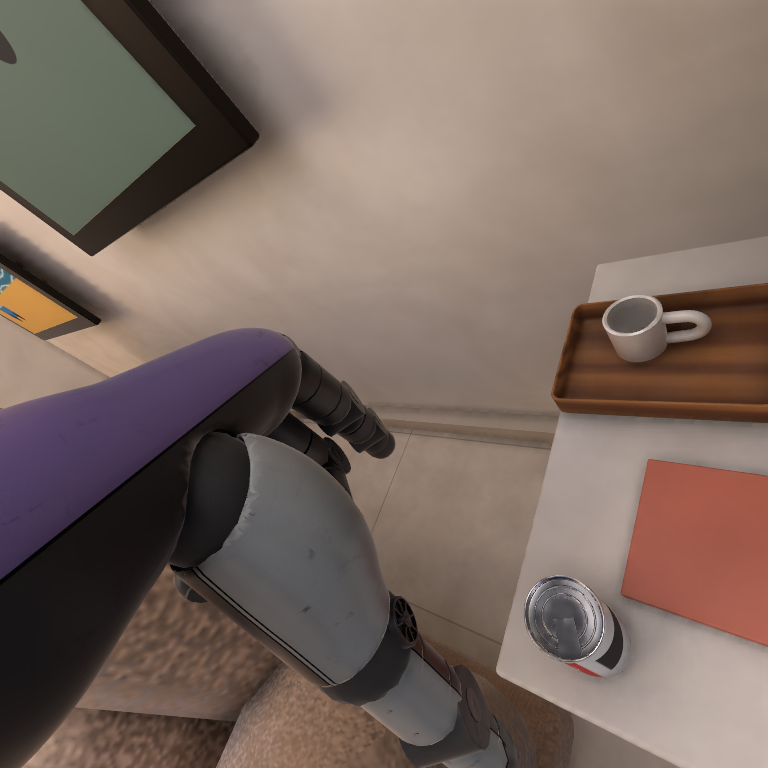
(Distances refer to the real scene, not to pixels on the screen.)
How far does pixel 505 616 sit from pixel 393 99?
128.1 centimetres

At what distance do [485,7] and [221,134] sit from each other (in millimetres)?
445

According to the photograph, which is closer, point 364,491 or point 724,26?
point 724,26

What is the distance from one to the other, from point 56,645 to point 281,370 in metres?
0.12

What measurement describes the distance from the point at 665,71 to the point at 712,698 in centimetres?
66.5

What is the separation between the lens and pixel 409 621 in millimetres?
155

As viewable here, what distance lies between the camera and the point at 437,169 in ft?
2.60

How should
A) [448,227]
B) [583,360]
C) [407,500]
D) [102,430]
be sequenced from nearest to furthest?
[102,430] < [583,360] < [448,227] < [407,500]

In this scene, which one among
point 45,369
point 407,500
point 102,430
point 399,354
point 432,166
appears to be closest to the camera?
point 102,430

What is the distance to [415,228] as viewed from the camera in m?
0.94

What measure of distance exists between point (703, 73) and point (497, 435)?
3.854 feet

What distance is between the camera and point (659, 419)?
410mm

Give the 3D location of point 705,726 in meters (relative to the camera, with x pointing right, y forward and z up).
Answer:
(0.210, 0.286, -0.224)

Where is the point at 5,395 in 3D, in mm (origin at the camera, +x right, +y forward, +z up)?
(-2944, 3406, -89)

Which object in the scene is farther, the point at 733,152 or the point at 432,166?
the point at 432,166

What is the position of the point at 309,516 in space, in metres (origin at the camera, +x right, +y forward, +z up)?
(-0.022, 0.128, -0.039)

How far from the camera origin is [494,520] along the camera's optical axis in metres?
1.42

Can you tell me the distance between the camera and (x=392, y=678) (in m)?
0.15

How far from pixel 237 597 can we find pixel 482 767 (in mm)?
140

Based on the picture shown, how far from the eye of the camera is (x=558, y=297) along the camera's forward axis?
95.1cm

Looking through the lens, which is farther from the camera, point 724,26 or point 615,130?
point 615,130

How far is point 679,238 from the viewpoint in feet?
2.39

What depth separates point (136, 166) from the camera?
2.949 ft
